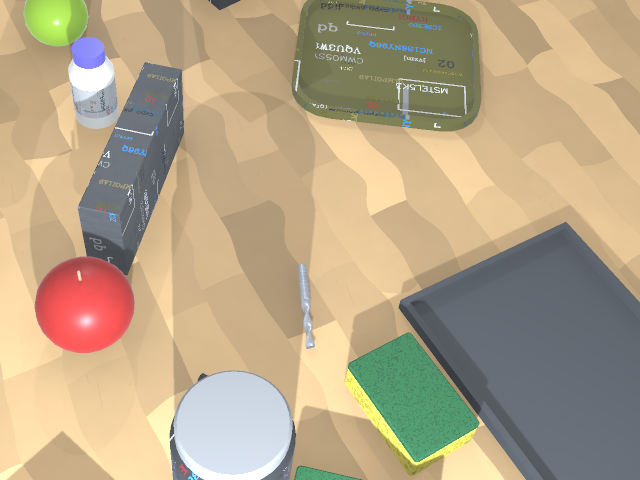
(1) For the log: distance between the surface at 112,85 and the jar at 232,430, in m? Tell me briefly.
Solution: The distance of the surface at 112,85 from the jar at 232,430 is about 0.432 m.
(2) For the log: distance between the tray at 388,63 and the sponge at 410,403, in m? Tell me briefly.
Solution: The distance of the tray at 388,63 from the sponge at 410,403 is about 0.430 m.
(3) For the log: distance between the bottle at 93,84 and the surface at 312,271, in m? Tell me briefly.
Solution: The distance of the bottle at 93,84 from the surface at 312,271 is about 0.274 m.
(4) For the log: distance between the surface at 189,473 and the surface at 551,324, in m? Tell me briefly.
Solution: The distance of the surface at 189,473 from the surface at 551,324 is about 0.382 m.
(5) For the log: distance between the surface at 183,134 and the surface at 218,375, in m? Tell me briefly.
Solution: The distance of the surface at 183,134 from the surface at 218,375 is about 0.378 m.
